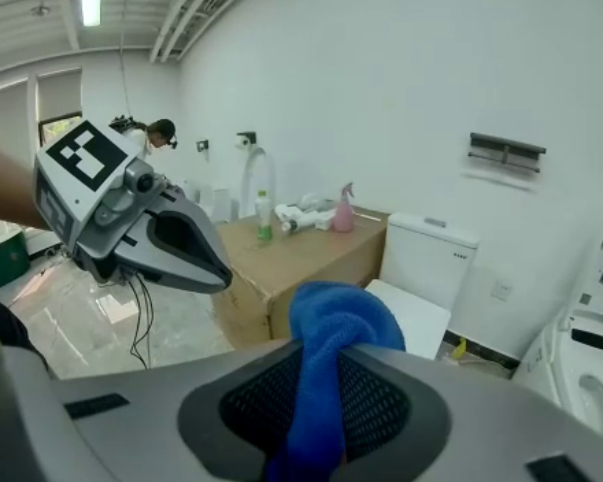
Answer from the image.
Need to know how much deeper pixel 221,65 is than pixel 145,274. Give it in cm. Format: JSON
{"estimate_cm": 157.9}

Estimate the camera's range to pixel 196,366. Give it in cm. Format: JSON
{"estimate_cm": 6.9}

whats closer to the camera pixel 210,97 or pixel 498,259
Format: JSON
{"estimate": "pixel 498,259"}

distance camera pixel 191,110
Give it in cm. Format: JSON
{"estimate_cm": 255.1}

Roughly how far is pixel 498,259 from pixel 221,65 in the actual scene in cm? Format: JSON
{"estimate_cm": 280.8}

